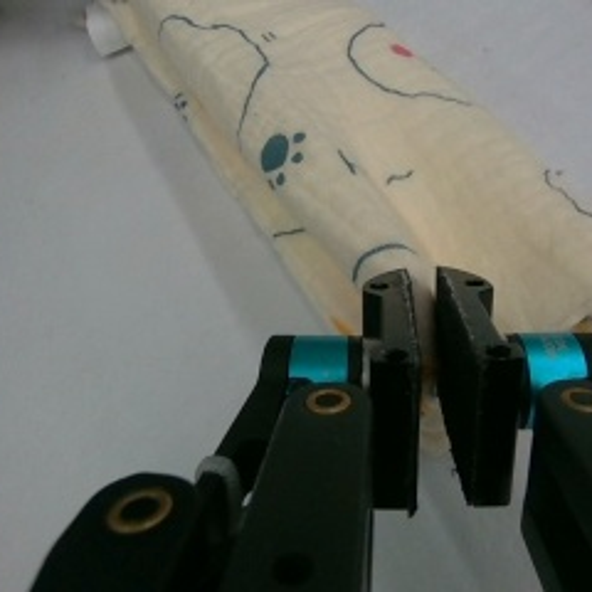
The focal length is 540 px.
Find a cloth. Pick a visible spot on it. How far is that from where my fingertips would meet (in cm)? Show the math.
Where the fingertips would meet: pixel (409, 326), depth ≈ 11.2 cm
Cloth: pixel (381, 176), depth ≈ 15.2 cm
Ahead = object depth - fingertip depth = 15.2 - 11.2 = 4.0 cm
Right of the fingertips ≈ -0.5 cm
Down from the fingertips ≈ -4.0 cm
Distance = sqrt(ahead^2 + right^2 + down^2) = sqrt(4.0^2 + (-0.5)^2 + (-4.0)^2) = 5.7 cm
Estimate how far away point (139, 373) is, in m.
0.158
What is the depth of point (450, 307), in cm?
9.3
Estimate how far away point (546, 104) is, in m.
0.171
